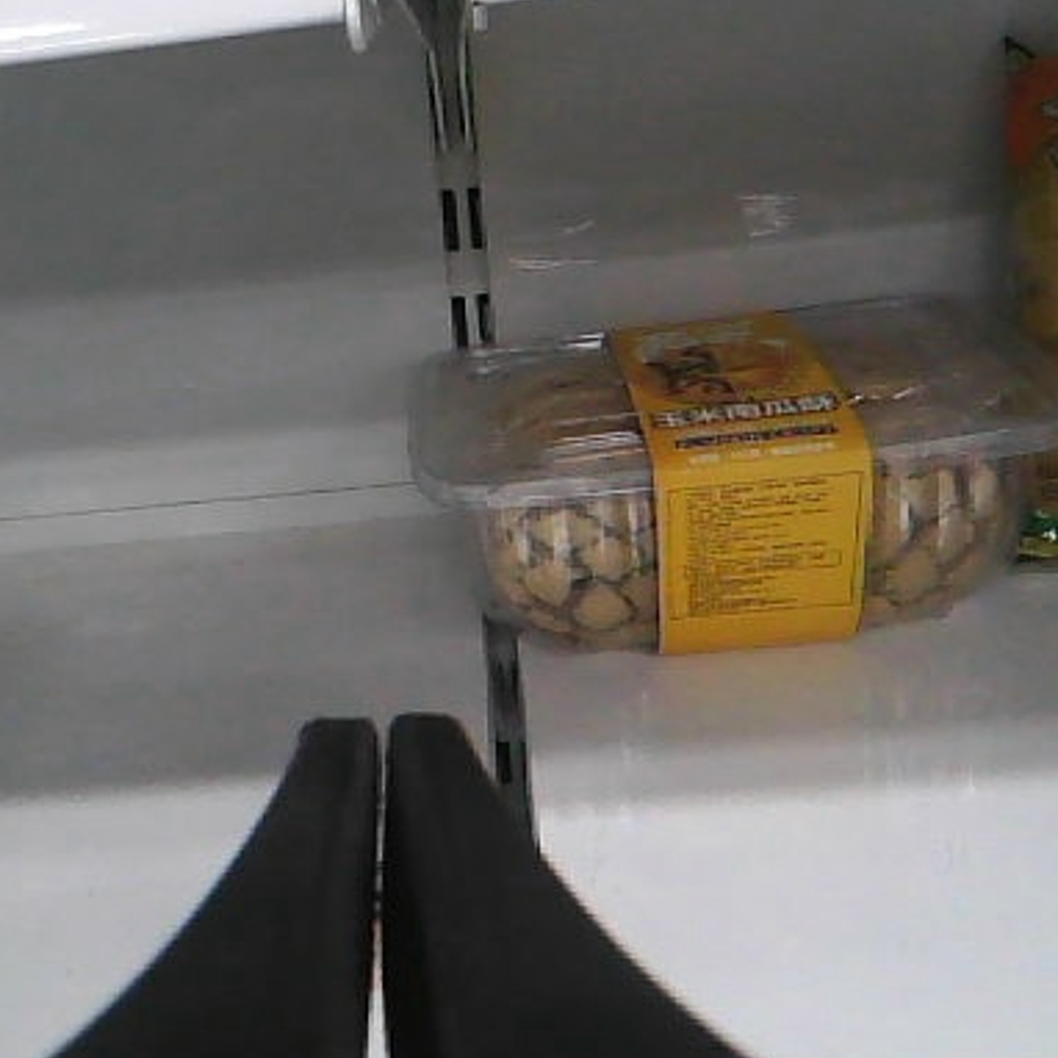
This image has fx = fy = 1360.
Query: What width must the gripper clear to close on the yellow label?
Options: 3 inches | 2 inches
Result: 3 inches
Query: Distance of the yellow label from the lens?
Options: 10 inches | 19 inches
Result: 19 inches
